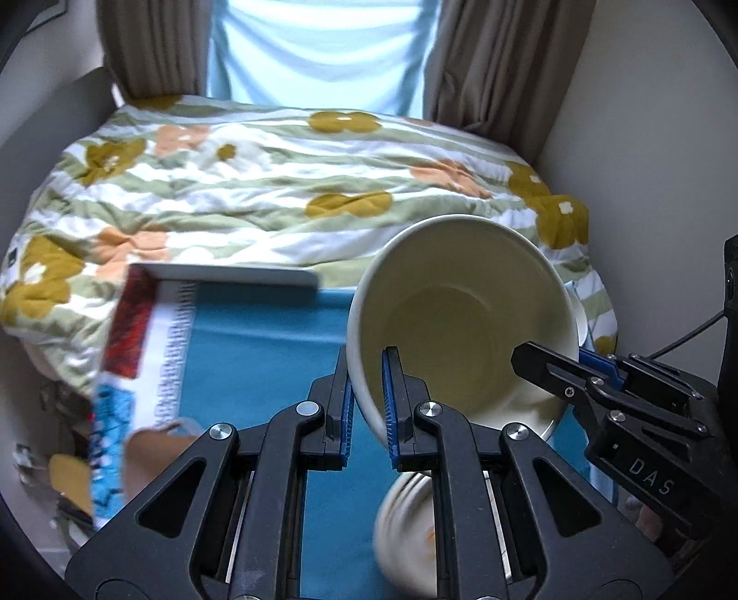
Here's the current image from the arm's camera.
> How far into the scene is the spot at pixel (382, 62), counting from the camera, in cm? Reply in plain English.
Its depth is about 98.7 centimeters.
> If I'm looking through this camera, how far away is the spot at pixel (378, 38), in cm? Reply in plain English.
88.3 centimeters.
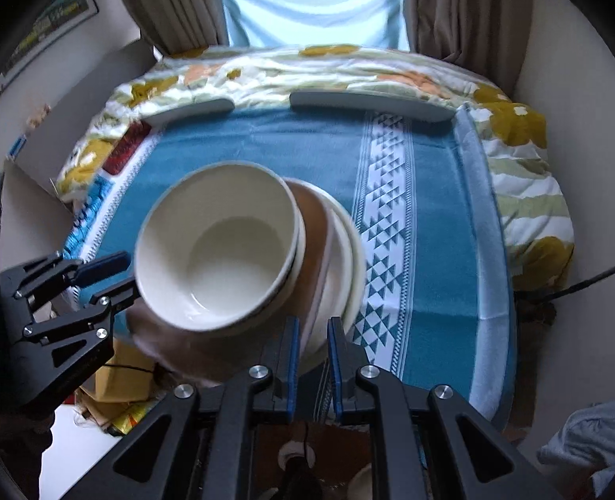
> How far into the scene is the spot at pixel (243, 453), counting from the camera, in cm? Reply in plain English.
Its depth is about 4.4 centimeters.
> If I'm looking through this camera, how far away is the spot at pixel (345, 205), in cm? Reply in plain English.
25.2 centimeters.
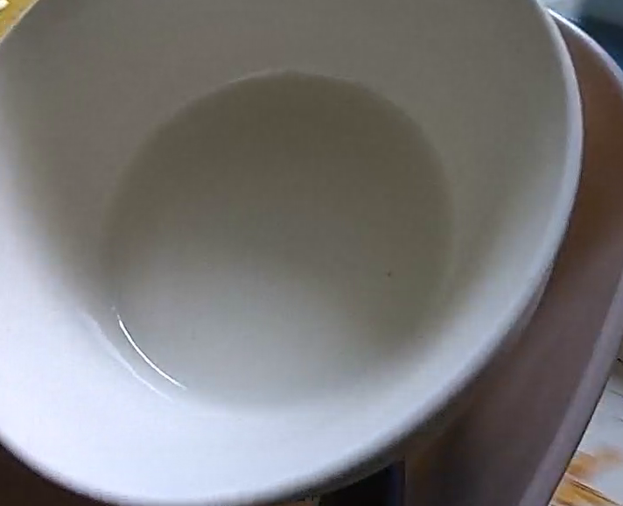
> How far into the scene is the spot at pixel (103, 6), counting from the camera, in cm? Reply in plain English.
Its depth is about 11.1 centimeters.
> If I'm looking through this camera, how far away is the spot at pixel (392, 176), in cm? Reply in plain English.
11.4 centimeters.
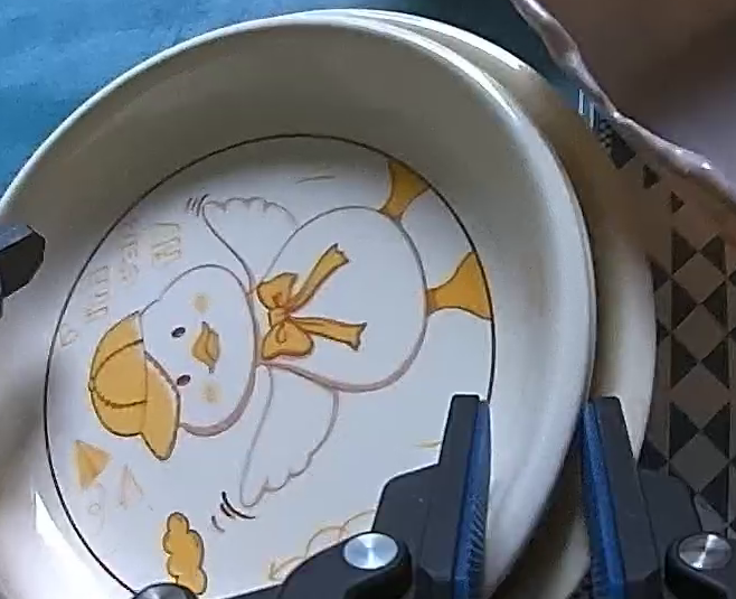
> How far into the scene is the spot at pixel (206, 542), counting from the camera, in cm? Reply in plain English.
Its depth is about 14.4 centimeters.
> If I'm looking through this camera, how far away is the spot at pixel (290, 479), in cm? Reply in plain English.
14.2 centimeters.
